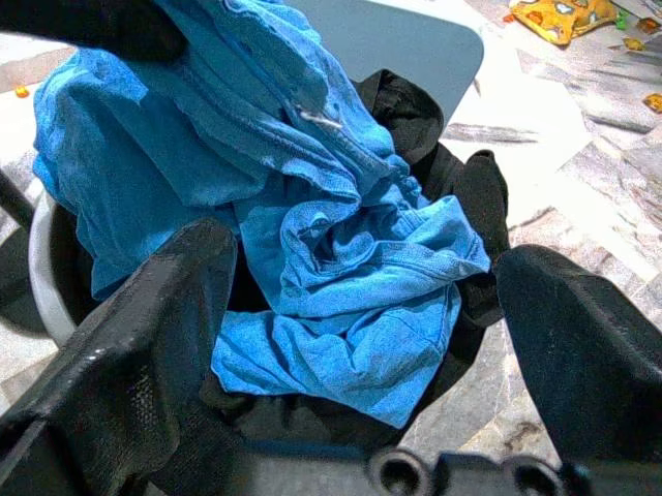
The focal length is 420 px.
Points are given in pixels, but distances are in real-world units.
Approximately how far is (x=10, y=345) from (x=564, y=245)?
1.178m

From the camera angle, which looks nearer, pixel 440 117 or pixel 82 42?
pixel 82 42

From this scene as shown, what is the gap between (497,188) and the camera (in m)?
0.284

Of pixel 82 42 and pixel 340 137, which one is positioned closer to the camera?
pixel 82 42

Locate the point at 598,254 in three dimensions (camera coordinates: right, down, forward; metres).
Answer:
(0.637, 0.021, 0.997)

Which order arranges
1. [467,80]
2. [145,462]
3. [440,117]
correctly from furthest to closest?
[467,80]
[440,117]
[145,462]

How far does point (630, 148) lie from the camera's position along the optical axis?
1.199m

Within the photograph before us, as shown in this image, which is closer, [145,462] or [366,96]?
[145,462]

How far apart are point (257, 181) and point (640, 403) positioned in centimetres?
17.7

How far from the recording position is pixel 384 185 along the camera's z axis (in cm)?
24.3

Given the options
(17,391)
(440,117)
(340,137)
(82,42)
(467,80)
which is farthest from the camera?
(17,391)

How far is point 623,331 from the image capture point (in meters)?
0.065

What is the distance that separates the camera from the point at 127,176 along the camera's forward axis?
207mm

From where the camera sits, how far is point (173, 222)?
22.0cm

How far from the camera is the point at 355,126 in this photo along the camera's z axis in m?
0.230

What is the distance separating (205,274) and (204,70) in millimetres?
127

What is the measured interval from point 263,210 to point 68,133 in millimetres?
99

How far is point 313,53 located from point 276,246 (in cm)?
9.9

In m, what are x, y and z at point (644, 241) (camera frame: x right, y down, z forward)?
(0.777, -0.012, 1.035)

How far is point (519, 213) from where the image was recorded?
1.033 metres

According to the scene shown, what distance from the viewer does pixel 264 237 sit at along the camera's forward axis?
0.224 meters

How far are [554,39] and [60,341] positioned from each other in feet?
5.362

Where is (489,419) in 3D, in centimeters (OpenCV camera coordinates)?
(29.5, 32.5, 78.2)
